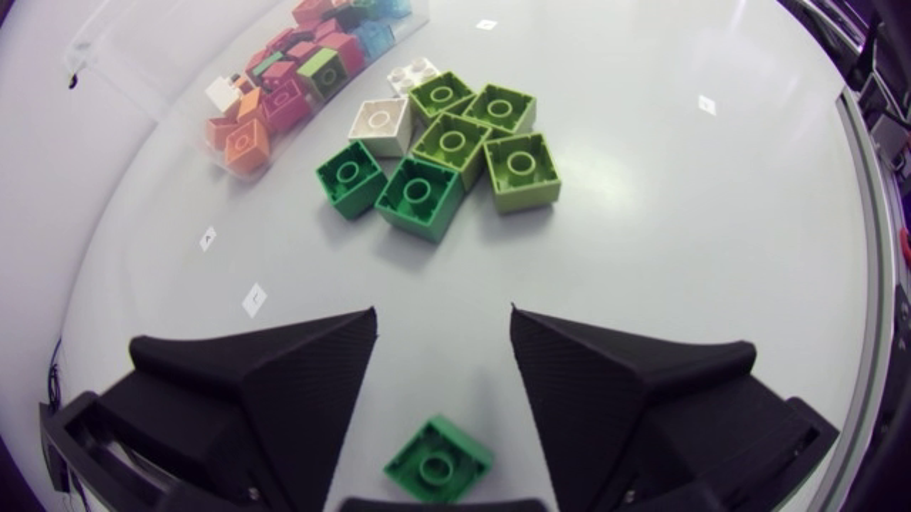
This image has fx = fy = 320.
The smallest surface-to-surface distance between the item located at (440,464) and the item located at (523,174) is 9.5 cm.
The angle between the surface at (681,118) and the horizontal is 0°.
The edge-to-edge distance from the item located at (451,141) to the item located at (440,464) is 10.6 cm.
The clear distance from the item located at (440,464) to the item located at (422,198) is 7.9 cm.
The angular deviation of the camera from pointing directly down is 22°.
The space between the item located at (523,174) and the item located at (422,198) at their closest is 1.4 cm.
